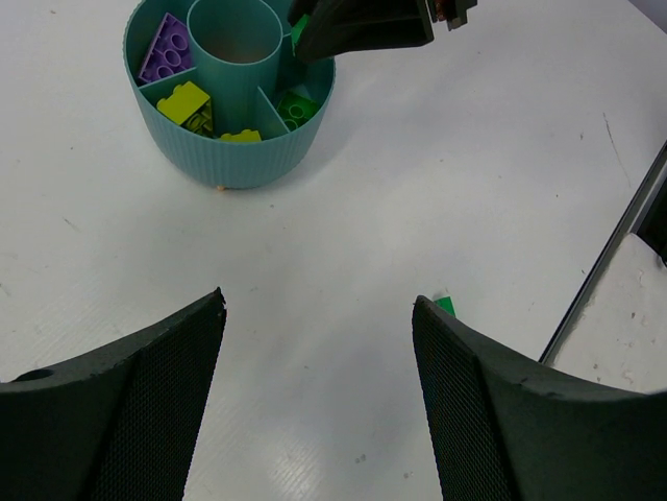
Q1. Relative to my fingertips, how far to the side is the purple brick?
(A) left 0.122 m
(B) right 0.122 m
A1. A

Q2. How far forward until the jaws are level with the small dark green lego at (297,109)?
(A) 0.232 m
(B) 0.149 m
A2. A

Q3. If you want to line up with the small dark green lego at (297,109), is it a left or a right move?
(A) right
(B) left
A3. B

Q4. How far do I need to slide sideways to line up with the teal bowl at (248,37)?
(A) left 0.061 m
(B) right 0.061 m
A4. A

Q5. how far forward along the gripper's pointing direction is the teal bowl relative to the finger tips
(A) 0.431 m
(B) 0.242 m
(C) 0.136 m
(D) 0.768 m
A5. B

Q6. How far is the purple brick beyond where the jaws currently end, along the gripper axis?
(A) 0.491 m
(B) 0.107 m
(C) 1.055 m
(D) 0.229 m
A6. D

